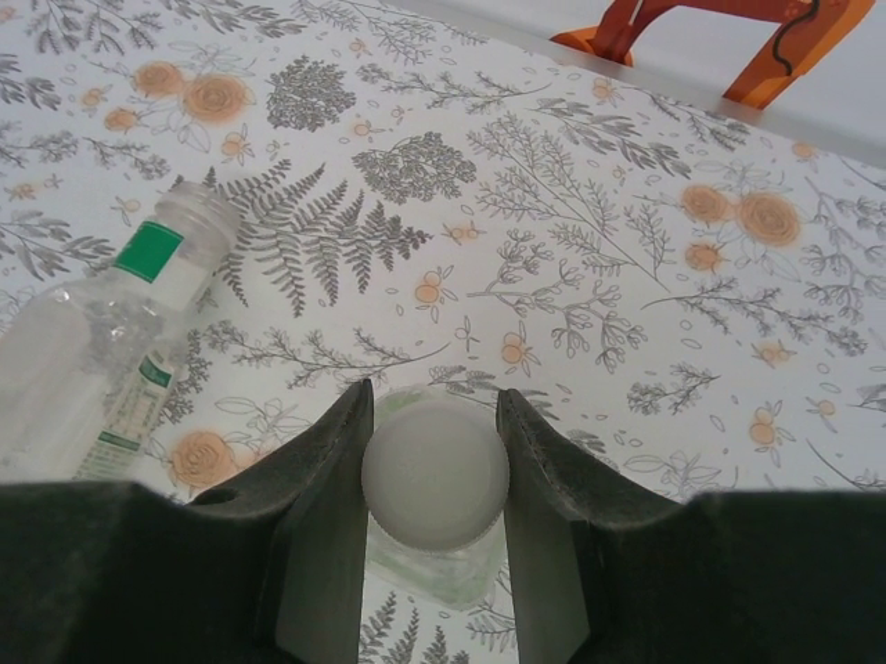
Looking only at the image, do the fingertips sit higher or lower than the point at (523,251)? Lower.
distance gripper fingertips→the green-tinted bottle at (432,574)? Roughly 0.139 m.
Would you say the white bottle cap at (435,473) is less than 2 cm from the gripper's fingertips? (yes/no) No.
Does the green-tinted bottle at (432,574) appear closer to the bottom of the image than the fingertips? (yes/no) Yes.
